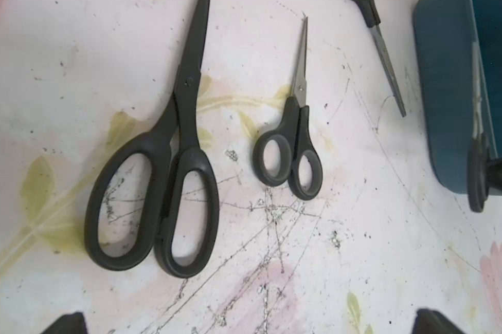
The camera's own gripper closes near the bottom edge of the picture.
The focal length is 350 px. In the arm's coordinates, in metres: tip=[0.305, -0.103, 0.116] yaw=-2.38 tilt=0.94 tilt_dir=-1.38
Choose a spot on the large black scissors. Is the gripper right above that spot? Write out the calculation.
Large black scissors: pixel (174, 135)
Spot straight below the gripper: (131, 293)
Offset right in the image: about 0.016 m
Offset up in the image: about 0.077 m
Image right, in the arm's axes = (cos(yaw), sin(yaw)) = (cos(-2.38), sin(-2.38)) = (-0.724, -0.690)
Image up, in the arm's axes = (-sin(yaw), cos(yaw)) = (0.690, -0.724)
Move = offset right * image right + offset up * image up = 0.016 * (-0.724, -0.690) + 0.077 * (0.690, -0.724) = (0.042, -0.067) m
Target = tip + move = (0.305, -0.103) + (0.042, -0.067) = (0.347, -0.170) m
Distance to move = sqrt(0.042^2 + (-0.067)^2) = 0.079 m
Lined up (within 0.02 m)? 0.079 >= 0.02, so no
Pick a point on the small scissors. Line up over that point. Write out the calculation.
Small scissors: pixel (288, 135)
Spot straight below the gripper: (131, 293)
Offset right in the image: about 0.100 m
Offset up in the image: about 0.090 m
Image right, in the arm's axes = (cos(yaw), sin(yaw)) = (cos(-2.38), sin(-2.38)) = (-0.724, -0.690)
Image up, in the arm's axes = (-sin(yaw), cos(yaw)) = (0.690, -0.724)
Move = offset right * image right + offset up * image up = 0.100 * (-0.724, -0.690) + 0.090 * (0.690, -0.724) = (-0.010, -0.134) m
Target = tip + move = (0.305, -0.103) + (-0.010, -0.134) = (0.295, -0.237) m
Distance to move = sqrt((-0.010)^2 + (-0.134)^2) = 0.134 m
Lined up to begin with (within 0.02 m)? 0.134 >= 0.02, so no
